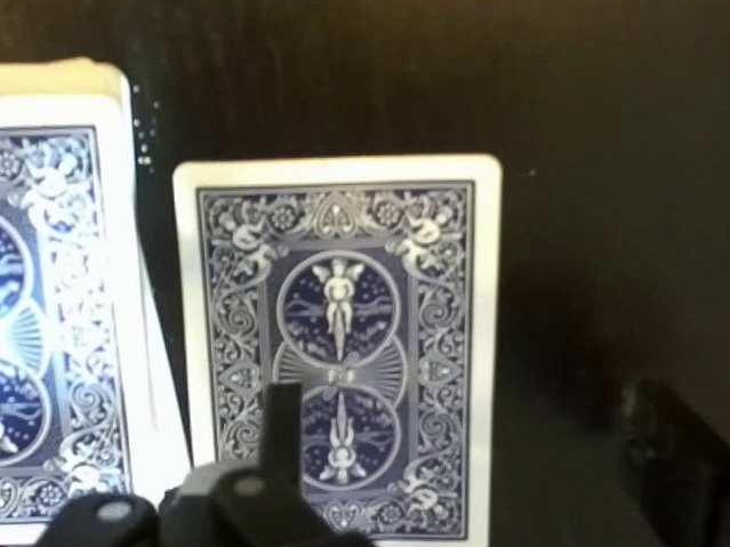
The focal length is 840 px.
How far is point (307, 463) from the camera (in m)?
0.181
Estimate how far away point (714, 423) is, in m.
0.181
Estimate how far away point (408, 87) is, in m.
0.160
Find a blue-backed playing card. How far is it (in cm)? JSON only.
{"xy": [338, 250], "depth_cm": 16.8}
